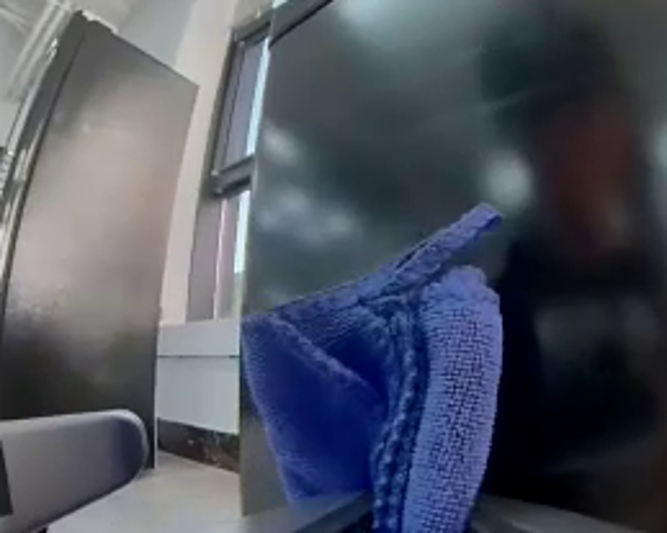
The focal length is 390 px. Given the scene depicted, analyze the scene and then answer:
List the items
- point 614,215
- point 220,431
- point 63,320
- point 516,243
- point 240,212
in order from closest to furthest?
point 614,215 < point 516,243 < point 63,320 < point 220,431 < point 240,212

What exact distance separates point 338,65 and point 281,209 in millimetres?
72

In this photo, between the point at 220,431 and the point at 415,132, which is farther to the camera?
the point at 220,431

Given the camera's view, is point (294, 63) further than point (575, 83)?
Yes

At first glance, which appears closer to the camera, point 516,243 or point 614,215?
point 614,215

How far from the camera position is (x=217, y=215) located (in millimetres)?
1778

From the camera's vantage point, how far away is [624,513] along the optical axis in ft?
0.231

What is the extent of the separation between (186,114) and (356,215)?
3.637ft

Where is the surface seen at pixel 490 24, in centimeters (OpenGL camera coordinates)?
(5.4, 9.0, -12.3)

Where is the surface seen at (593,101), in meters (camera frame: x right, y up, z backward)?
(0.075, 0.051, -0.095)

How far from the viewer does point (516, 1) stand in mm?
117

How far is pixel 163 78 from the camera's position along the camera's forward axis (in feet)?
3.354

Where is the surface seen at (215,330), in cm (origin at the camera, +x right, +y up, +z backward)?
(-32.3, -17.0, -104.4)

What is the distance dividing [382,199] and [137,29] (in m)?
2.897

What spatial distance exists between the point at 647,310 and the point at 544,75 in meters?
0.080

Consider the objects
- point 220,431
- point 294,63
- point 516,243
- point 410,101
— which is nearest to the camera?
point 516,243

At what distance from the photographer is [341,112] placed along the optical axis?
16.4 centimetres

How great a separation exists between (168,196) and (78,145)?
259mm

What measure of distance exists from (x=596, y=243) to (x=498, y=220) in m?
0.033

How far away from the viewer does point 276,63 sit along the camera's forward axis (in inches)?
8.14

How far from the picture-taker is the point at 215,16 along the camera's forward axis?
1.859 m

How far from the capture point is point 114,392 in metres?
0.858

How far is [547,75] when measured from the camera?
0.348 ft
